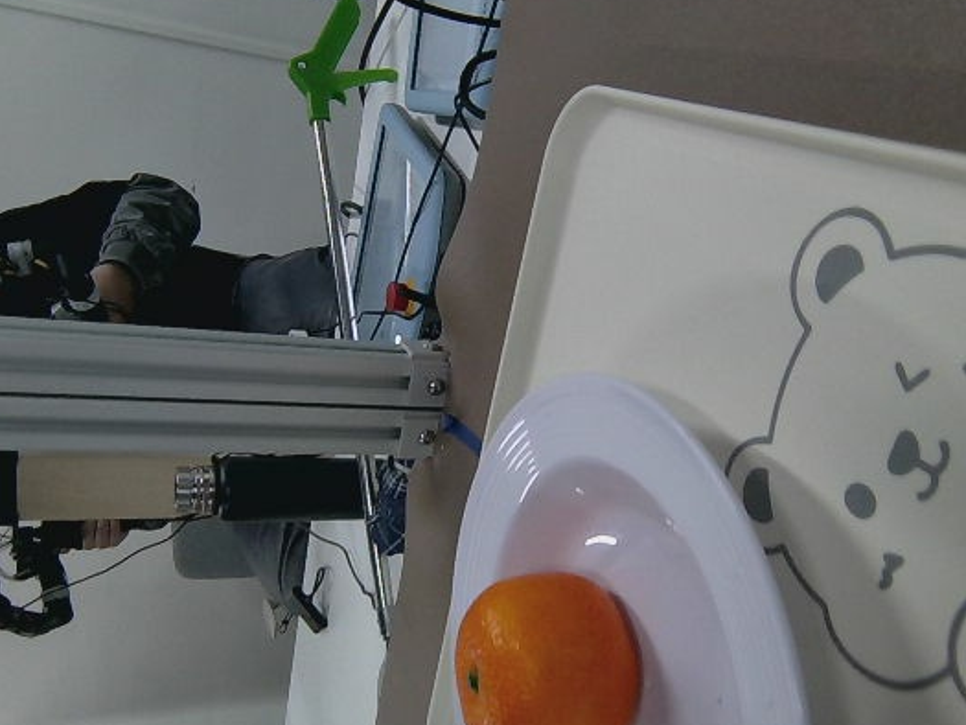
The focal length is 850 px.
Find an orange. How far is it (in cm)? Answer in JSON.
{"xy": [547, 657], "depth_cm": 29.0}
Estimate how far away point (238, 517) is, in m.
0.888
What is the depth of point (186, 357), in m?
0.442
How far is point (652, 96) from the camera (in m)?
0.301
